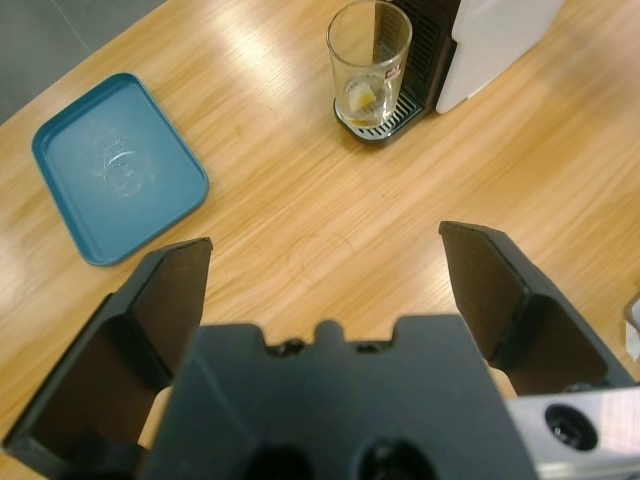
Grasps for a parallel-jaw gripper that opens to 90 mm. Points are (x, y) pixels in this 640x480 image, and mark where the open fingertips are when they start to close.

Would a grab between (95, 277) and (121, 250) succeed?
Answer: No

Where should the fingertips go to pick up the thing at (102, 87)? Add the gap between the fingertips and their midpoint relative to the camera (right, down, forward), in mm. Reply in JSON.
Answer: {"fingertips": [[162, 132], [180, 120]], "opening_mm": 27, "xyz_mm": [-200, -172, 382]}

